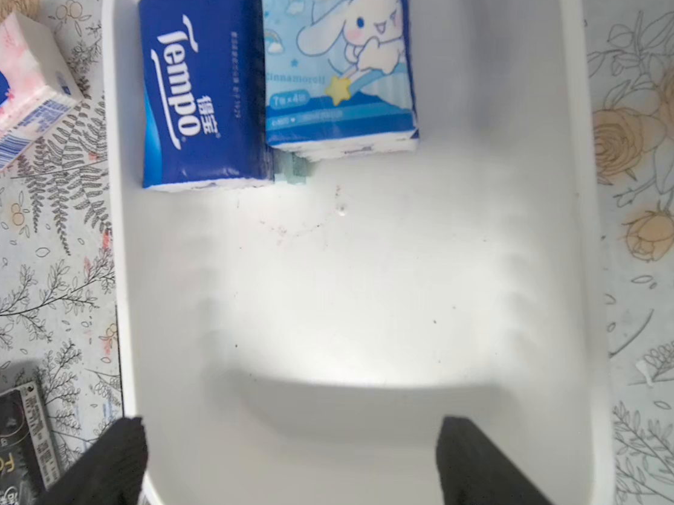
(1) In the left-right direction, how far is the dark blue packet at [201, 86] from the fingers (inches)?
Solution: 1.4 in to the left
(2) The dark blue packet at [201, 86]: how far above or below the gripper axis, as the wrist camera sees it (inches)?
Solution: 2.3 in up
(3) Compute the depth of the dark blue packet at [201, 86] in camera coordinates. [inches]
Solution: ~5.9 in
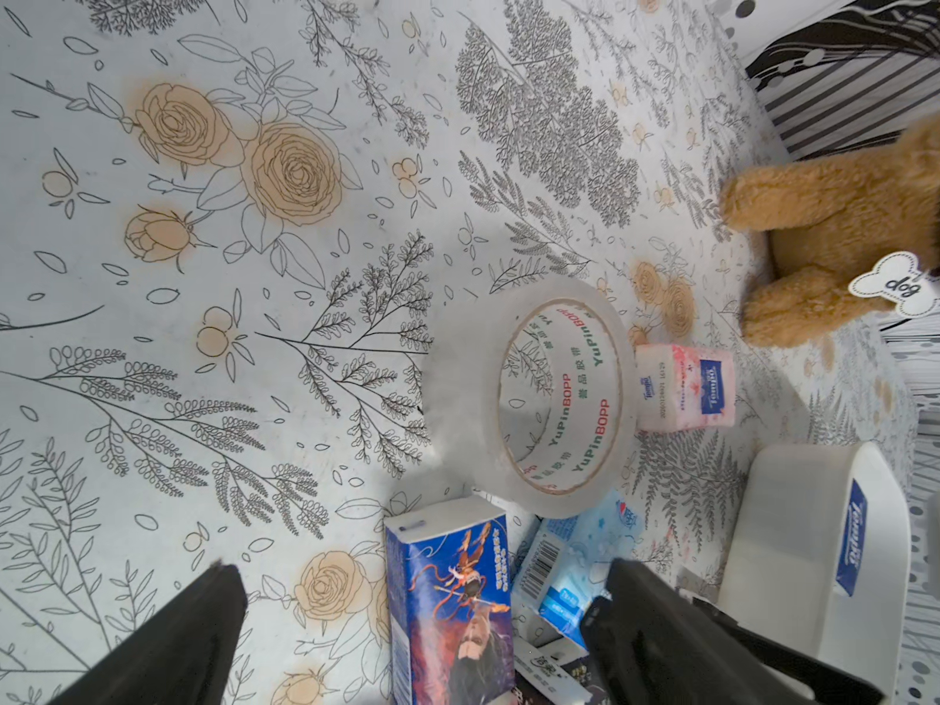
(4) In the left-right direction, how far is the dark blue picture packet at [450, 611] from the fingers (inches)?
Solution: 0.5 in to the right
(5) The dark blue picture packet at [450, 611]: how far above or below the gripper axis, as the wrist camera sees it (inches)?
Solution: 2.7 in down
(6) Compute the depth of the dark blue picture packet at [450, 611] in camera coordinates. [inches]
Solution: ~6.3 in
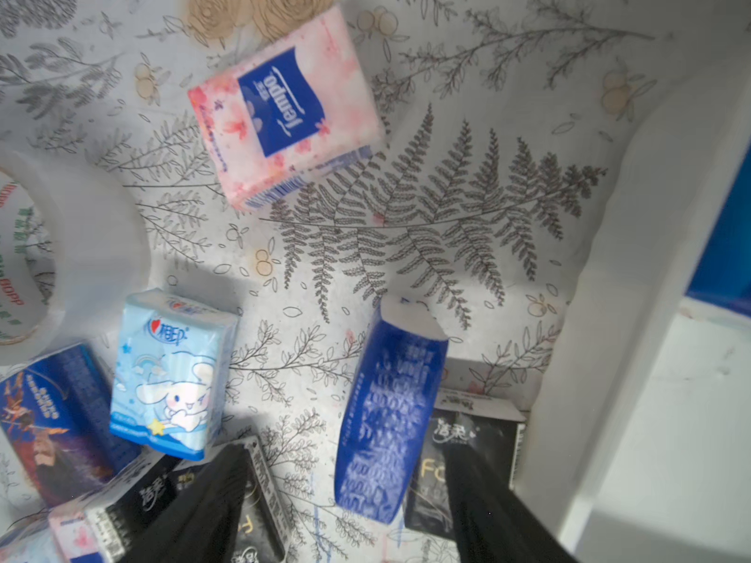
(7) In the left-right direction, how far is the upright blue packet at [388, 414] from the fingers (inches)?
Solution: 0.6 in to the right
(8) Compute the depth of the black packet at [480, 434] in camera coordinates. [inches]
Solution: ~5.5 in
